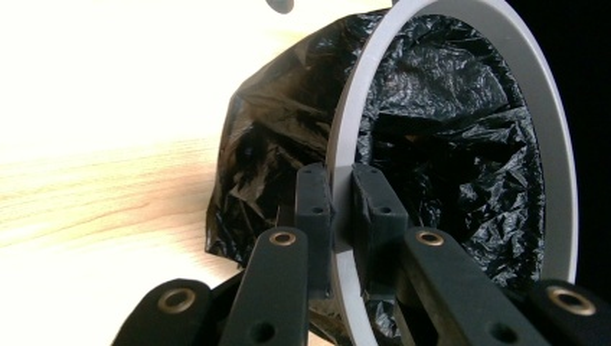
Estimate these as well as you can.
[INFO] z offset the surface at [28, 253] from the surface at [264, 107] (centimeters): 8.1
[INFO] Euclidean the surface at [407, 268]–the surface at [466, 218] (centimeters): 22.9
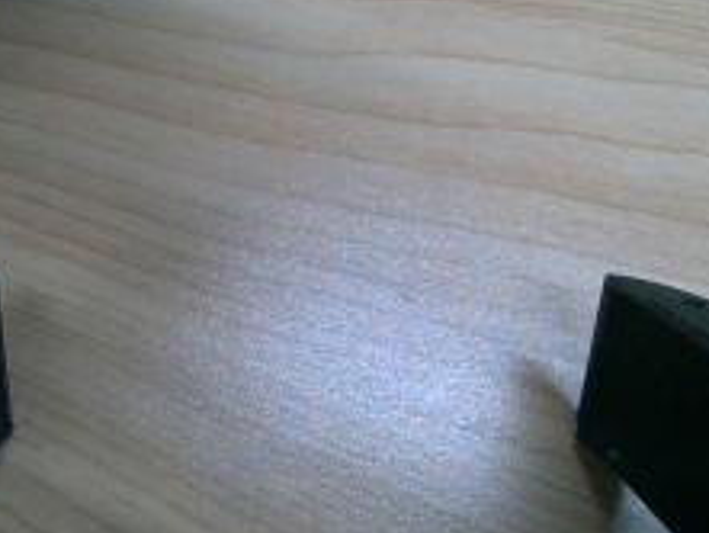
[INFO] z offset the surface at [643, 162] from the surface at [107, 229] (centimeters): 2.3
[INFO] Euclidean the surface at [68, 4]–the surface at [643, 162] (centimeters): 11.3
